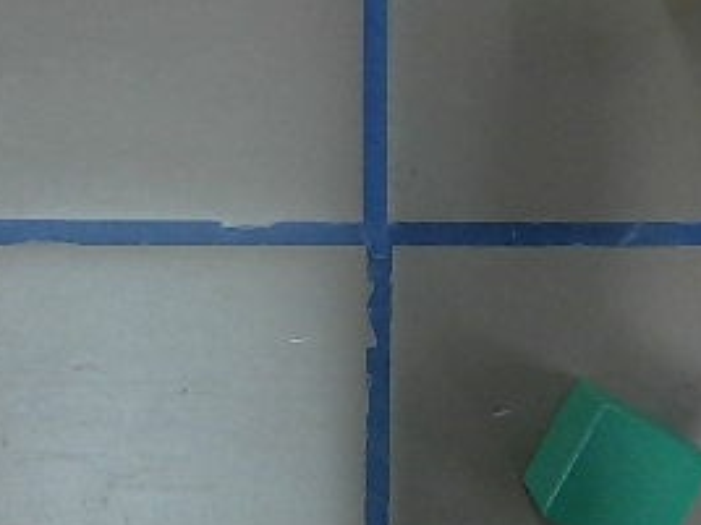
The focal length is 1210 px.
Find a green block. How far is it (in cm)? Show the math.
Position in the image: (610, 479)
Opposite edges: (546, 438), (685, 516)
Span in the image = √((685 − 546)² + (516 − 438)²) = 159 px
True span ≈ 6.0 cm
Distance from the camera = focal length × true span / span in the image = 1210 × 6.0 / 159 = 45.7 cm
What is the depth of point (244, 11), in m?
0.482
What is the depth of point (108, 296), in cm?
49.0
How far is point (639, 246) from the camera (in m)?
0.496
